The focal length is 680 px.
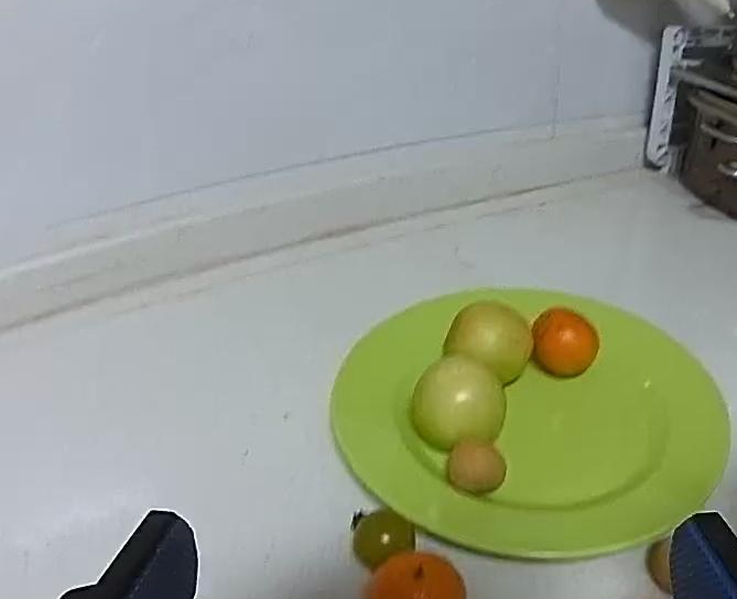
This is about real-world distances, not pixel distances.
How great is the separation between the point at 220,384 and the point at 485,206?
31.8cm

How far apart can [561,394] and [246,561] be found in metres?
0.20

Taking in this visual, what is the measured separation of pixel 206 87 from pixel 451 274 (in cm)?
23.2

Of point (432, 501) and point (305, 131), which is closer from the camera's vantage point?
point (432, 501)

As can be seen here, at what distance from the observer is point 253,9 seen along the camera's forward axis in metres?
0.46

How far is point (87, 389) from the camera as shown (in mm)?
406

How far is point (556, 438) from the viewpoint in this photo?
0.35 m

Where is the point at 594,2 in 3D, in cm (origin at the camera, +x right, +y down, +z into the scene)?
(21.2, -29.2, 58.5)

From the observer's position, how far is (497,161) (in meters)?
0.61

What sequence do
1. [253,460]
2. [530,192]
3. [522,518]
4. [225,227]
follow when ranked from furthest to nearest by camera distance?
1. [530,192]
2. [225,227]
3. [253,460]
4. [522,518]

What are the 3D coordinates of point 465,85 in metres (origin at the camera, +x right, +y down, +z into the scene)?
(0.083, -0.190, 0.572)

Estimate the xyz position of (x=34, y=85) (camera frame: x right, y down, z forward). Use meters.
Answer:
(-0.234, -0.150, 0.415)

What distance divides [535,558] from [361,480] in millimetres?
90

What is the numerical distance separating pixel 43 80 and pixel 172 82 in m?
0.10

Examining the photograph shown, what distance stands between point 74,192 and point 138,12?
0.14m

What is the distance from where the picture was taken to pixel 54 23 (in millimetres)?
401

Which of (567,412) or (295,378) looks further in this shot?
(295,378)

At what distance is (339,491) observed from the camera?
0.33m

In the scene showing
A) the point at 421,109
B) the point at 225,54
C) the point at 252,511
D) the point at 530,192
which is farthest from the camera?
the point at 530,192

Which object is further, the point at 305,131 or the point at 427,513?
the point at 305,131

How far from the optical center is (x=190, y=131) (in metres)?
0.49

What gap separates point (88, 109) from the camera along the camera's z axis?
17.38 inches

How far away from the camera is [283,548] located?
0.981 ft
